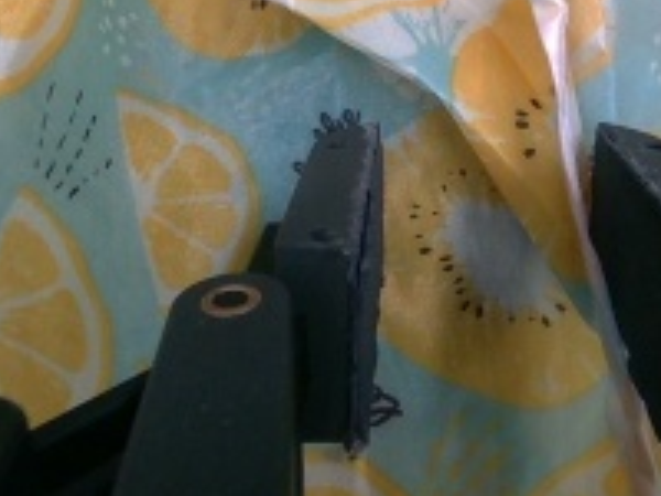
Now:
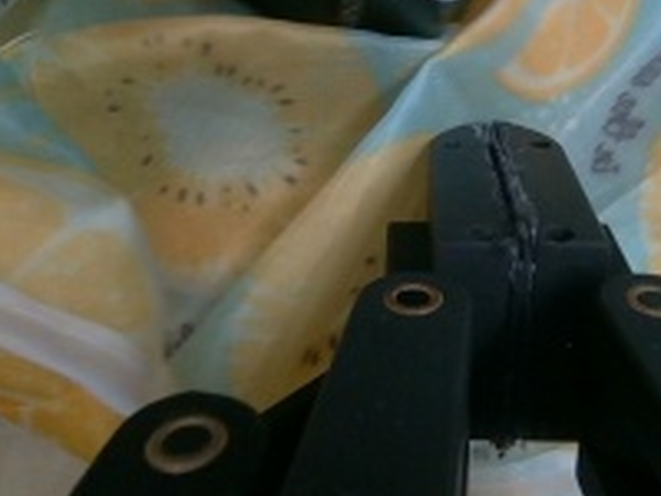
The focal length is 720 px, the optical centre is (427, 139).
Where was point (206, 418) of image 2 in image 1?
on the gripper
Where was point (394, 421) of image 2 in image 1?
on the gripper
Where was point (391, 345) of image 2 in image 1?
on the gripper
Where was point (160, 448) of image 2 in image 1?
on the gripper
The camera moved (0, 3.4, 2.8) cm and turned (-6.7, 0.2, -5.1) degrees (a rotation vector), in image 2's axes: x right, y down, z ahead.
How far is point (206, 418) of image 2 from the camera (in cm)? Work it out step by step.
Same point in image 1: it moves with the camera, so can't triangulate
Estimated depth ≈ 6.0 cm
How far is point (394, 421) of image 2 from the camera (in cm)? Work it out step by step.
Same point in image 1: it moves with the camera, so can't triangulate
Estimated depth ≈ 5.6 cm
